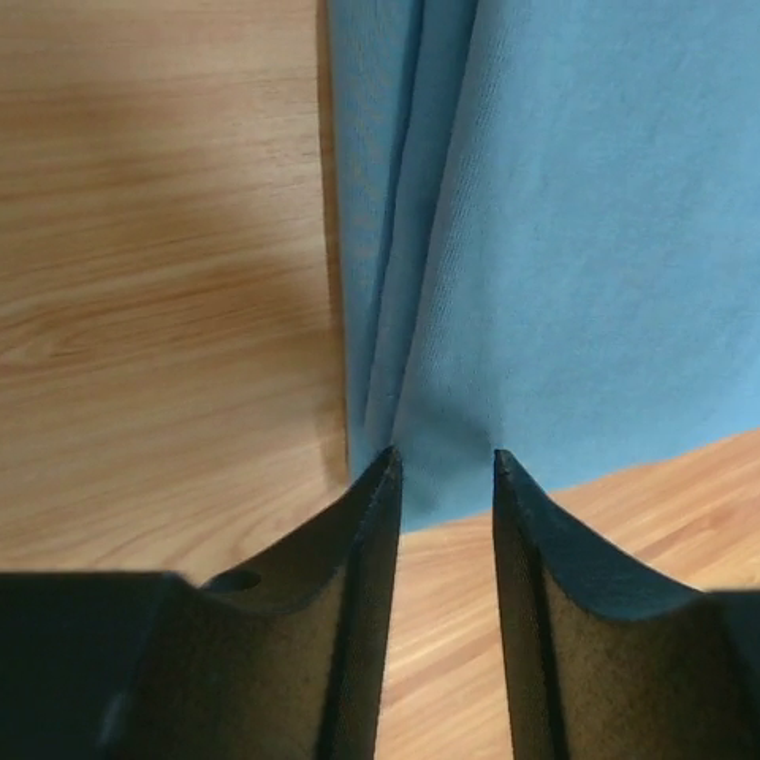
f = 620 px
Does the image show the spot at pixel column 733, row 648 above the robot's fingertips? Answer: no
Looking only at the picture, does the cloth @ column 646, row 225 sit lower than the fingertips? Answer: no
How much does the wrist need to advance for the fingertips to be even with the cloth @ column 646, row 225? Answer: 5.1 cm
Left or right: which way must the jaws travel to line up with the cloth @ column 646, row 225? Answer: right
